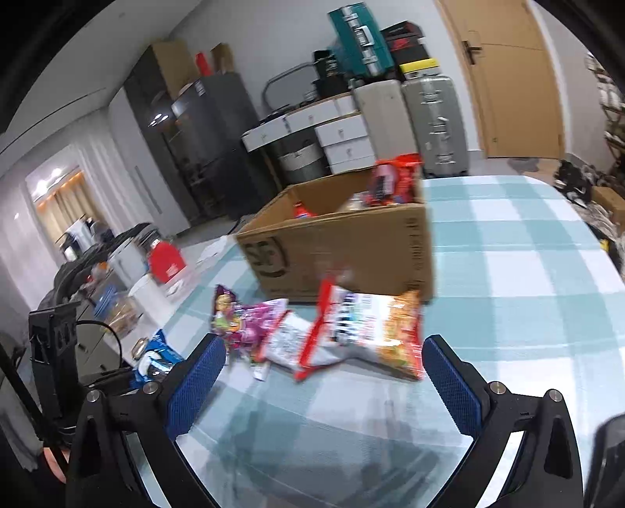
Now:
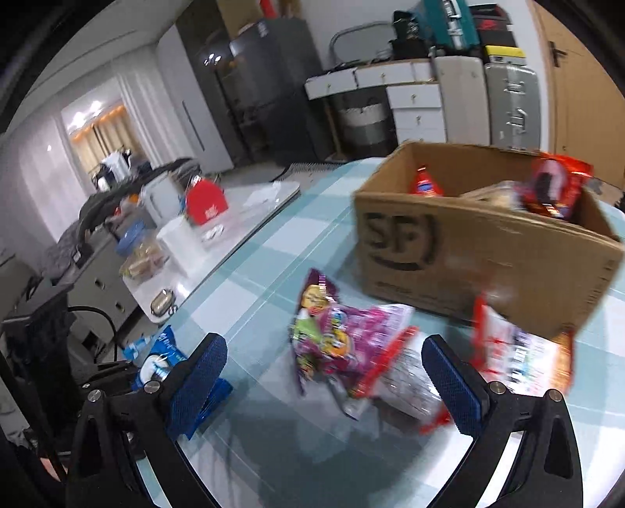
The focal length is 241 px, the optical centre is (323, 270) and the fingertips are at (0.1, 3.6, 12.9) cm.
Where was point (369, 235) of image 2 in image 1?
[251, 258]
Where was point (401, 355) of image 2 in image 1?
[278, 328]
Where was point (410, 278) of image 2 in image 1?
[286, 281]
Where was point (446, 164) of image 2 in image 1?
[316, 195]
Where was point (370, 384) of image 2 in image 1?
[259, 350]
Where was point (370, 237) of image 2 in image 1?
[253, 259]
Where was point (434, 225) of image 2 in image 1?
[278, 242]
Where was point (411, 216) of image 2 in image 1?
[264, 240]
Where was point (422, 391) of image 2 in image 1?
[289, 347]
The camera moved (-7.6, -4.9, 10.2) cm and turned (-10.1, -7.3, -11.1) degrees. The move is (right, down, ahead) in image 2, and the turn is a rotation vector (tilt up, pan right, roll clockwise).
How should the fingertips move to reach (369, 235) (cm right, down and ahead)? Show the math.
Same point in image 1: (251, 258)
Lens distortion: small
Corrected for the turn = (251, 258) rotated by (10.1, 7.3, 11.1) degrees = (289, 205)
Disparity in x = 289 - 369 = -80 px
Pixels from centre = 289 - 323 = -34 px
Depth = (focal length * move right - pixels from centre * move ahead) / disparity = (241 * (-7.6) - (-34) * 10.2) / (-80) = (-1831.6 - (-346.8)) / (-80) = -1484.8 / (-80) = 18.6 cm
Right of the camera = (x - centre x) * depth / focal length = (369 - 323) * 18.6 / 241 = 3.6 cm
Down from the camera = (y - centre y) * depth / focal length = (235 - 270) * 18.6 / 241 = -2.7 cm
From the fingertips = (right, down, depth) - fingertips = (3.6, -2.7, 18.6) - (0.1, 3.6, 12.9) = (3.5, -6.3, 5.7) cm
Between the fingers? no
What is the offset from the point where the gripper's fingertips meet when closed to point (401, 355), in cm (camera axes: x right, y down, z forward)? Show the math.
Same point in image 1: (278, 328)
Lens distortion: too large to triangulate
Estimated depth ~ 15.2 cm
Right of the camera ~ 5.4 cm
Down from the camera ~ 5.9 cm
From the fingertips = (right, down, depth) - fingertips = (5.4, 5.9, 15.2) - (0.1, 3.6, 12.9) = (5.3, 2.3, 2.3) cm
Between the fingers? no
